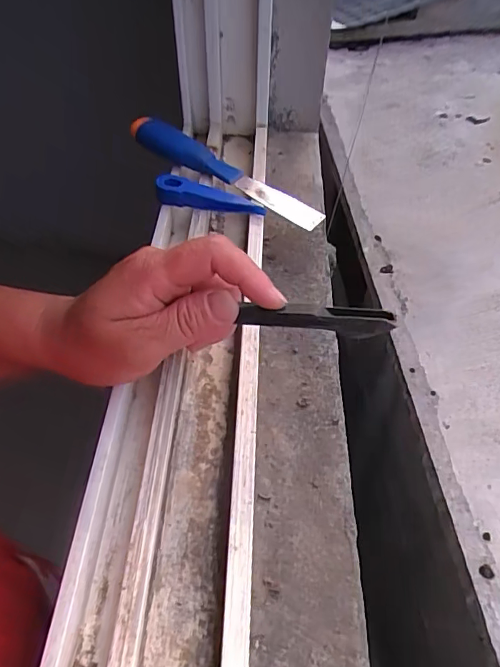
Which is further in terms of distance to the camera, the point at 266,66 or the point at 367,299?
the point at 367,299

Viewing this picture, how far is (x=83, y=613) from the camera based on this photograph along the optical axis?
8.51 inches

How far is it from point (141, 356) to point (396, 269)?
253.6 centimetres

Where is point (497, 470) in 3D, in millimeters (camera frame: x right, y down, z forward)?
(1061, 587, 2095)

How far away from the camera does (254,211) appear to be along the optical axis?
0.361m

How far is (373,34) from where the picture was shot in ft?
6.537

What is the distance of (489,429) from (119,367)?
7.490 ft

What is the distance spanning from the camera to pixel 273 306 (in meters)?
0.234

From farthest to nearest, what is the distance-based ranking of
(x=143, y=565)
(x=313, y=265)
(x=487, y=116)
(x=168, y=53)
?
(x=487, y=116), (x=168, y=53), (x=313, y=265), (x=143, y=565)

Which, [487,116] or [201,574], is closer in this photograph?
[201,574]

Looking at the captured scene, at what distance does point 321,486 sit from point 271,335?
109mm

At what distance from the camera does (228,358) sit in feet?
1.022

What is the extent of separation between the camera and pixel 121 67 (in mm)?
517

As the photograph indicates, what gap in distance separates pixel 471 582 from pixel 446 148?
2035 mm

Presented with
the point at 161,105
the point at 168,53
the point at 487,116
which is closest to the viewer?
the point at 168,53

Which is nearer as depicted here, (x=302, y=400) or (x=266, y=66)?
(x=302, y=400)

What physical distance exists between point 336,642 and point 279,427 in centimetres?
11.0

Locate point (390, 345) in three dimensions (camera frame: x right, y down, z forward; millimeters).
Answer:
(702, 62, 2442)

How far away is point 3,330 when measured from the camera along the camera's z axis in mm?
274

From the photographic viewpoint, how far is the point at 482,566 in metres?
1.886

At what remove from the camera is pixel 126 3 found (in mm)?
450

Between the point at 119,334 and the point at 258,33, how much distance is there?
0.340 m

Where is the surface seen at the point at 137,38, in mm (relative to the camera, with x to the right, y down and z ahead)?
(-108, -284, 470)
